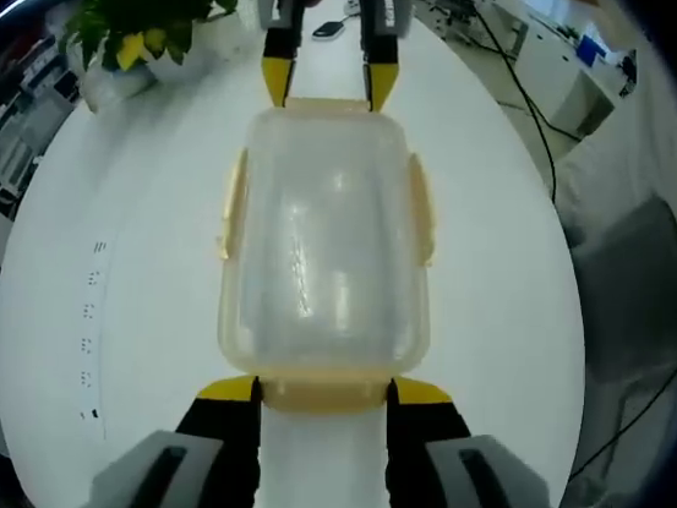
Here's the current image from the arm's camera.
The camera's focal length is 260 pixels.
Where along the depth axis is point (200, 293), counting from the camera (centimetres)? Depth: 21.6 cm.
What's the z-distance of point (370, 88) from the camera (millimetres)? Roughly 154 mm from the viewpoint.
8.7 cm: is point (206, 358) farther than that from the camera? yes
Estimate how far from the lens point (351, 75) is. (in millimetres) That's 340 mm.
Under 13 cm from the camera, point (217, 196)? no
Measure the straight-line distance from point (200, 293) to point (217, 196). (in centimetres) About 10.7 cm apart.
